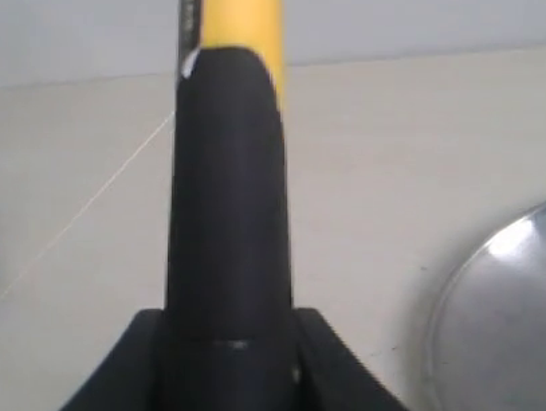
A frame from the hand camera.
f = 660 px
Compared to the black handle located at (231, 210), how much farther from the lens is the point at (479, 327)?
About 11.5 inches further away.
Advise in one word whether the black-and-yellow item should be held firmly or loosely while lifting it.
Firmly
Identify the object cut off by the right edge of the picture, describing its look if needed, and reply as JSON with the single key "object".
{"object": "shiny round metal item, like a lid or plate"}
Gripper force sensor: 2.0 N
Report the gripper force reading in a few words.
2.0 N
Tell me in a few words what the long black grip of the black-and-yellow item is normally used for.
holding it by hand
